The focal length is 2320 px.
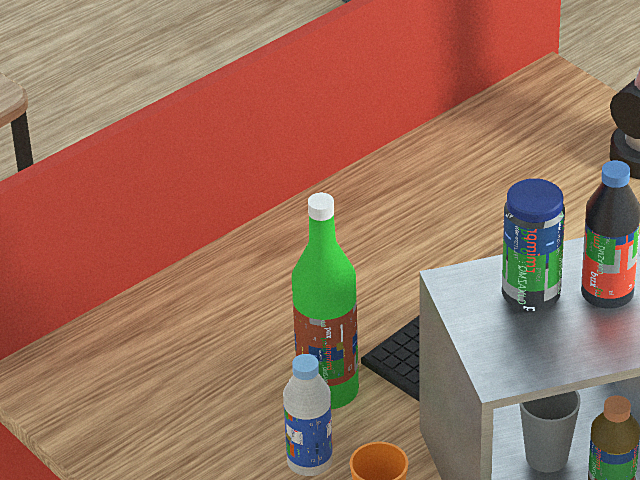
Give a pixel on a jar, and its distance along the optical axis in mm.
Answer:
(533, 244), 2500 mm

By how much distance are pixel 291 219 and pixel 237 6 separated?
1728 mm

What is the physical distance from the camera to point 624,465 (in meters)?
2.651

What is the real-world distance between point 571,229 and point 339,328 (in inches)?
18.21

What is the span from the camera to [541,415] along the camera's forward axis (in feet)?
8.954

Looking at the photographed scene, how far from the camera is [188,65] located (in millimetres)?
4613

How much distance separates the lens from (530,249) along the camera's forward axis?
250.6 cm

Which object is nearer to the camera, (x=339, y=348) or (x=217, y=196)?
(x=339, y=348)

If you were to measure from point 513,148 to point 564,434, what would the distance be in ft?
2.071

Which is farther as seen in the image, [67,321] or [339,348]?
[67,321]

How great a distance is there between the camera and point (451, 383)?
258.5cm

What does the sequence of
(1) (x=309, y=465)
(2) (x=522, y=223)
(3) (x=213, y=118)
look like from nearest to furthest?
(2) (x=522, y=223)
(1) (x=309, y=465)
(3) (x=213, y=118)

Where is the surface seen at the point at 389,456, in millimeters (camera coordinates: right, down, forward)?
(80, 250, 2676)

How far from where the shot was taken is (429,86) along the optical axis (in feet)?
10.535

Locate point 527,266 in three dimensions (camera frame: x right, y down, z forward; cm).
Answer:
(22.6, 2.9, 252.3)

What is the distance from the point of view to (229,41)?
4.670m

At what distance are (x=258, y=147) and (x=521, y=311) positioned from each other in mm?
588

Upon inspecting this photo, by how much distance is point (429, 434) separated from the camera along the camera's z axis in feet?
9.018
